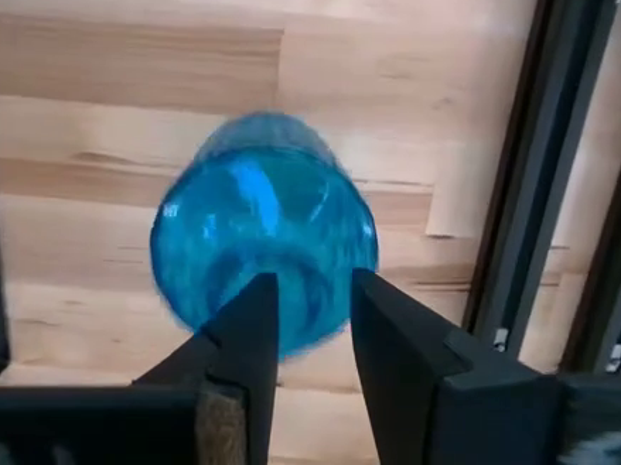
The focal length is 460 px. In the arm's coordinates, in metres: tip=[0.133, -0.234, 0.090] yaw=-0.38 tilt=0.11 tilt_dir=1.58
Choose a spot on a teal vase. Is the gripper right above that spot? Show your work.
Teal vase: pixel (262, 232)
Spot straight below the gripper: (315, 289)
Error right in the image ≈ -0.013 m
Error up in the image ≈ 0.013 m
Image right, in the arm's axes = (cos(yaw), sin(yaw)) = (cos(-0.38), sin(-0.38)) = (0.929, -0.371)
Image up, in the arm's axes = (-sin(yaw), cos(yaw)) = (0.371, 0.929)
Move = error right · image right + error up · image up = -0.013 · (0.929, -0.371) + 0.013 · (0.371, 0.929) = (-0.007, 0.017) m
Target = tip + move = (0.133, -0.234) + (-0.007, 0.017) = (0.126, -0.217) m
Distance to move = √((-0.007)² + 0.017²) = 0.018 m
Lined up (within 0.02 m)? 0.018 < 0.02, so yes
